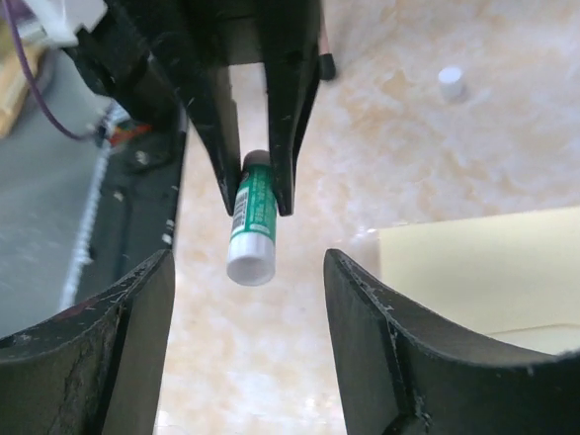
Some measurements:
How far does the small white cap seen at (451, 76) sit to either side of the jaws?
17.1 cm right
how far do the fingers have to go forward to get to the white cylinder seen at (250, 262)
0.9 cm
Camera-to-small white cap seen at (451, 76) range?
37.3 cm
